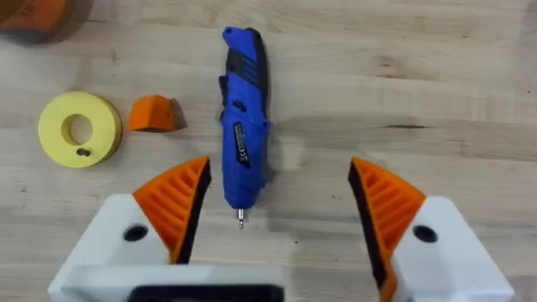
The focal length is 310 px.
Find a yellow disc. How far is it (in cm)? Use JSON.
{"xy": [71, 104], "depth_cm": 35.7}
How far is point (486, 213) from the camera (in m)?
0.381
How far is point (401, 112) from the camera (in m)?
0.378
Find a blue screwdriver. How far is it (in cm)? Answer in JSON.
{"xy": [245, 80], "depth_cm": 33.8}
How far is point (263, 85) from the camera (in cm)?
34.7
